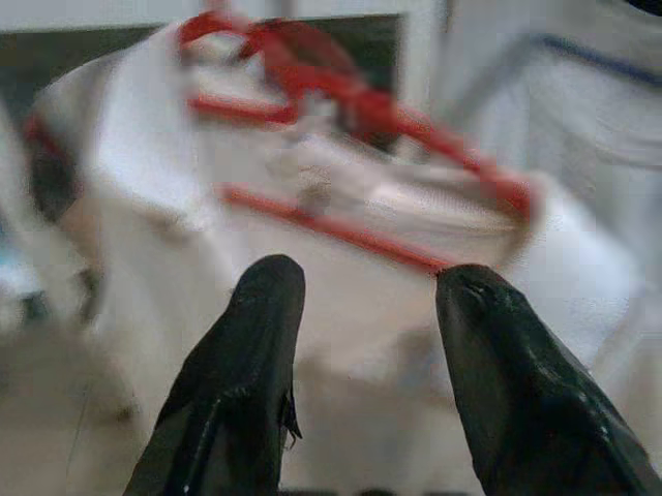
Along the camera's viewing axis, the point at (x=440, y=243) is 15.8 cm out.
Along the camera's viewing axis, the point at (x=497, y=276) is 8.7 cm out.
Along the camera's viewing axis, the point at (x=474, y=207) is 14.9 cm out.
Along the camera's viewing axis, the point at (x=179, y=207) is 17.6 cm out.
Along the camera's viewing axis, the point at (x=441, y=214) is 15.6 cm out.
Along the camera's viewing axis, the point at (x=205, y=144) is 19.0 cm out.
